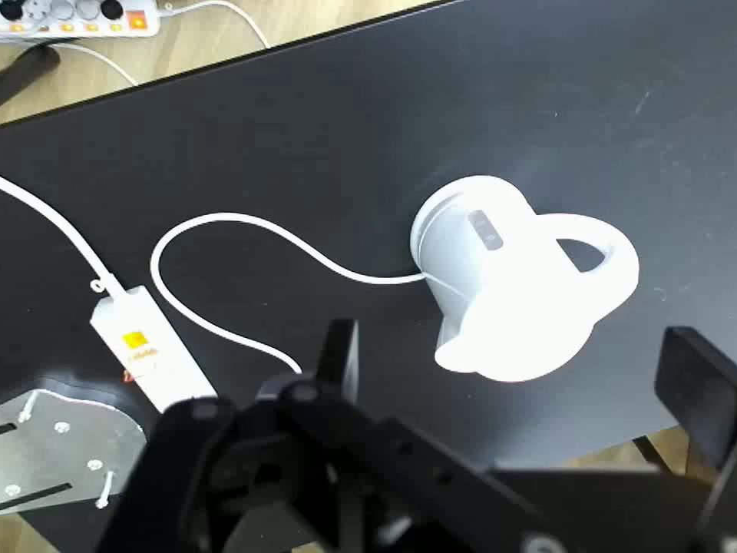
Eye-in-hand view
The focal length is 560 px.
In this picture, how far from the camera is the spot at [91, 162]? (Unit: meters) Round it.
0.52

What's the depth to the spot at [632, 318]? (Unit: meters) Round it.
0.73

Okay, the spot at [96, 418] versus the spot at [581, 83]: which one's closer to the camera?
spot at [581, 83]

